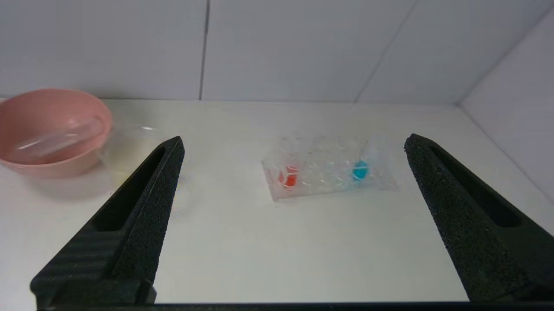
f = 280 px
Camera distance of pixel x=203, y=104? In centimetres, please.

It's about 59.0 cm away.

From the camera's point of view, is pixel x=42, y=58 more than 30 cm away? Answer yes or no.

yes

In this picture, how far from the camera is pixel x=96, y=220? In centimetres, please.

Looks like 7.4 cm.

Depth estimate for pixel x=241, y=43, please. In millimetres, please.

I'd say 508 mm.

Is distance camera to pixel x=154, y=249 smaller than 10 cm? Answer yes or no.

yes

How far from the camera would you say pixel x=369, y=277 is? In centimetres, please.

That's 44.2 cm.

